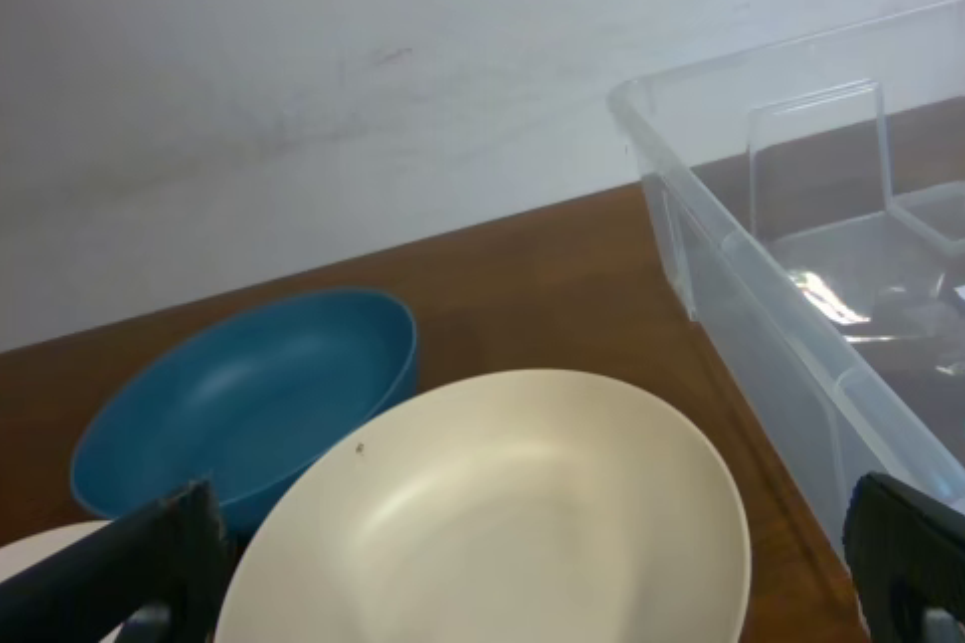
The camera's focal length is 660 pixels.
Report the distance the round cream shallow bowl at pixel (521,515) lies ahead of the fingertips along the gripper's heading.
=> 161 millimetres or so.
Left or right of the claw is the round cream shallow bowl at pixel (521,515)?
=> left
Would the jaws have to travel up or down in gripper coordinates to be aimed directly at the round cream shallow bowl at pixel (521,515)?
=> It's down.
